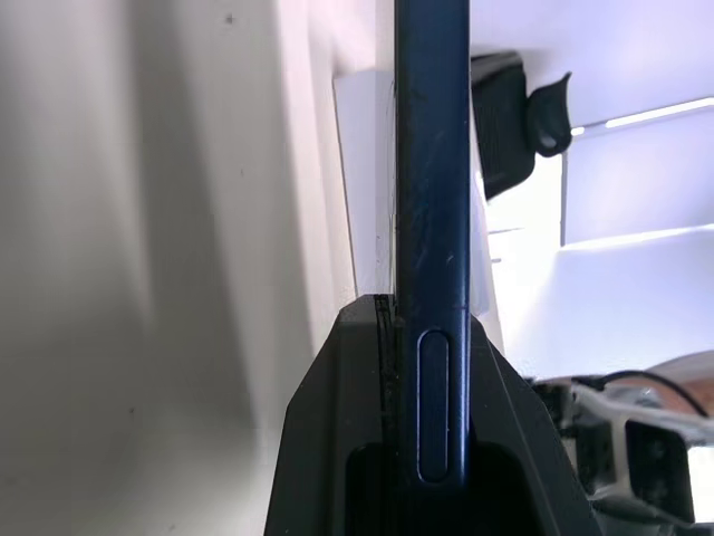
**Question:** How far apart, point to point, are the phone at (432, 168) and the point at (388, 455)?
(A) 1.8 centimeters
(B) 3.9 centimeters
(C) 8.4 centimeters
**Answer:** (B)

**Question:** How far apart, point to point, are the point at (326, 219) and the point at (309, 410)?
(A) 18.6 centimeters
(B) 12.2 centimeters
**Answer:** (B)

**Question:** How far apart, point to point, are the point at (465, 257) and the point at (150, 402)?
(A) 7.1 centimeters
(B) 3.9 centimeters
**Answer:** (A)

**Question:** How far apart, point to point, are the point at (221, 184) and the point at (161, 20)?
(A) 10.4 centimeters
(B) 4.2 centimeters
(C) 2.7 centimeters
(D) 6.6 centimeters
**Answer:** (B)

